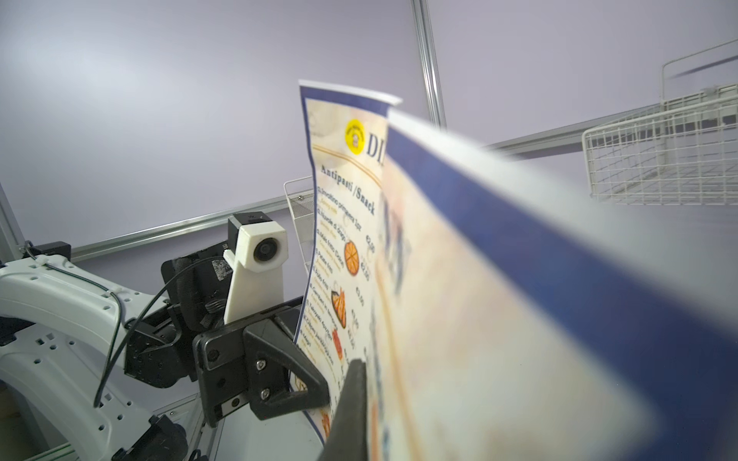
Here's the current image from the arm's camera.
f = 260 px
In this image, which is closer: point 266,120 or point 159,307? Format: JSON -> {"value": "point 159,307"}
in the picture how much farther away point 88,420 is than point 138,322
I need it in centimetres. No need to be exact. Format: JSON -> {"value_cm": 6}
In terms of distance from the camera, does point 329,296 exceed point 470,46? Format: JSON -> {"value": false}
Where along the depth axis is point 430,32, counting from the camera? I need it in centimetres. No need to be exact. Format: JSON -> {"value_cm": 74}
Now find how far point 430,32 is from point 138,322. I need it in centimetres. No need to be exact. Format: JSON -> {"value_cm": 88}
